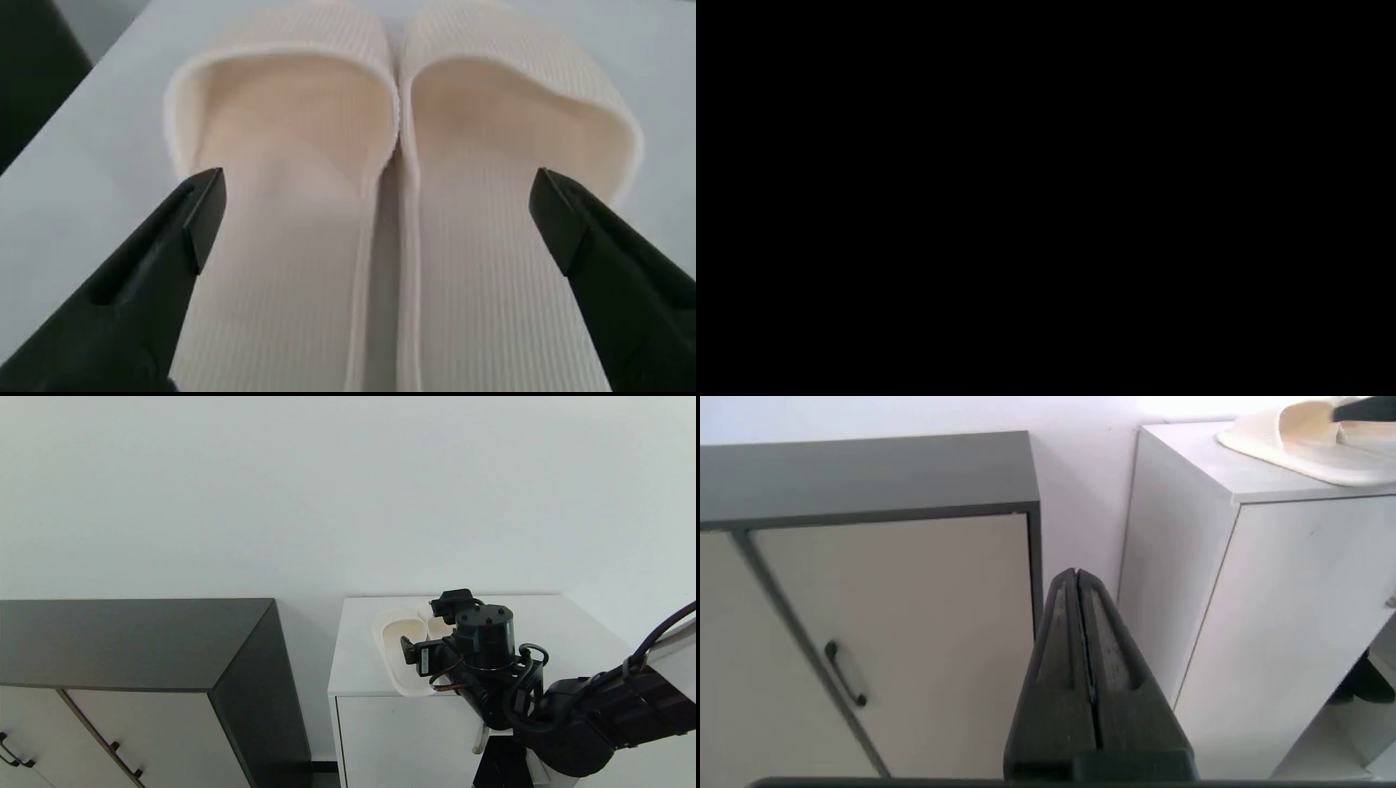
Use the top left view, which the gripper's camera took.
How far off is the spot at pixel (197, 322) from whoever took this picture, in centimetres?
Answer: 18.4 centimetres from the camera.
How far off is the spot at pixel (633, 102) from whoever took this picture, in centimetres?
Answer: 26.0 centimetres from the camera.
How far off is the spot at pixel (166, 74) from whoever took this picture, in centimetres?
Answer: 30.5 centimetres from the camera.
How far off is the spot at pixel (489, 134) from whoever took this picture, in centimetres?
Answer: 24.9 centimetres from the camera.
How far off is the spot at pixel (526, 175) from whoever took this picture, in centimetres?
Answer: 22.8 centimetres from the camera.
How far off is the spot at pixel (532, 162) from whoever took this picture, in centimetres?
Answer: 23.4 centimetres from the camera.
